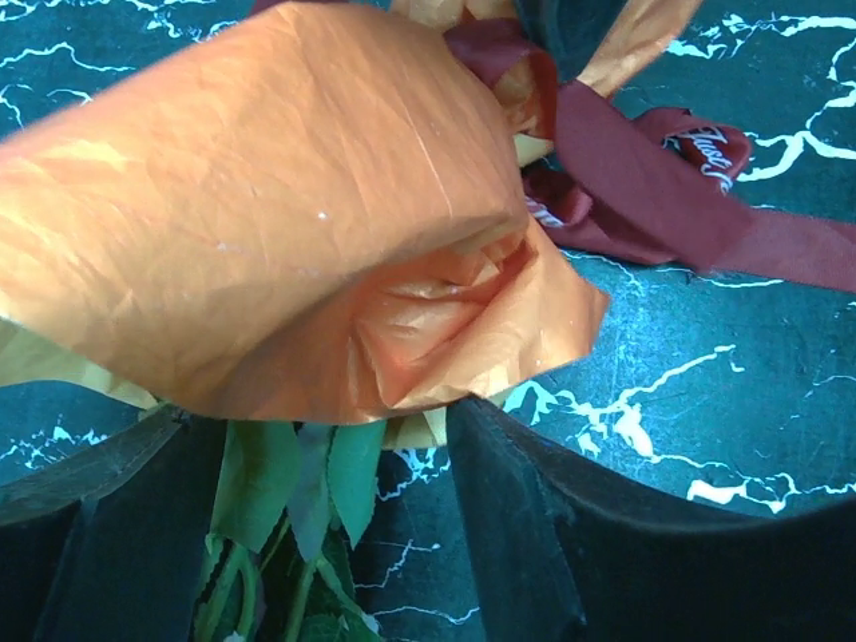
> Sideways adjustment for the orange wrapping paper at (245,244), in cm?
1.3 centimetres to the left
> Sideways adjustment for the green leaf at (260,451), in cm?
2.1 centimetres to the left
